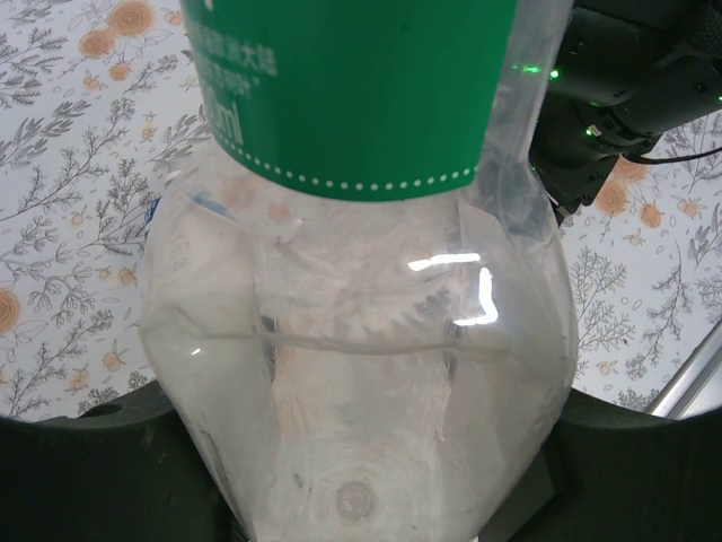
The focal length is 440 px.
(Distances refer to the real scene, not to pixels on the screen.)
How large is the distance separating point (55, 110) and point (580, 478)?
0.485 m

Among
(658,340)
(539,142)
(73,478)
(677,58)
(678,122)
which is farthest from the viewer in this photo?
(658,340)

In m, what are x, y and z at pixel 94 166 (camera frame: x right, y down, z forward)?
(-0.231, -0.093, 0.386)

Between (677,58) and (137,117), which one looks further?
(137,117)

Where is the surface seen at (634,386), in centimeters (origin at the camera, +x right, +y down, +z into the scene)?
(22.9, 9.5, 36.1)

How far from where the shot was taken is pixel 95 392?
0.346m

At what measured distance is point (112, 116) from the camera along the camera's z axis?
1.300 ft

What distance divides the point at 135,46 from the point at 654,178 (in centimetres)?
49.9

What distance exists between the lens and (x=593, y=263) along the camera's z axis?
38.3 cm

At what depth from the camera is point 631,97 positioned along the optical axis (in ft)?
0.667

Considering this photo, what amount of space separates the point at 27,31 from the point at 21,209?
0.178m

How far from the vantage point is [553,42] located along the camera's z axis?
178 millimetres

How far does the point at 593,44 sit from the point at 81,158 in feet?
1.310

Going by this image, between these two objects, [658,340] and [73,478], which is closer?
[73,478]

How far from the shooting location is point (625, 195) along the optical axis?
39.7 cm

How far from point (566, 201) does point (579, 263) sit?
0.112 m

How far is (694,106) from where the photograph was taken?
199 mm

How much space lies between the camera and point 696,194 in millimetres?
400

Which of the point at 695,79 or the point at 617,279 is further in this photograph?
the point at 617,279

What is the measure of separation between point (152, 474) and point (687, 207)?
1.566 feet

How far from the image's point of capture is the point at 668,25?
0.165 m

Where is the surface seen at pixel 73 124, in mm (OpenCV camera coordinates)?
(-254, -132, 393)

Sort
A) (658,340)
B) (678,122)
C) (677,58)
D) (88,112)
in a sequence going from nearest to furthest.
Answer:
(677,58) < (678,122) < (658,340) < (88,112)
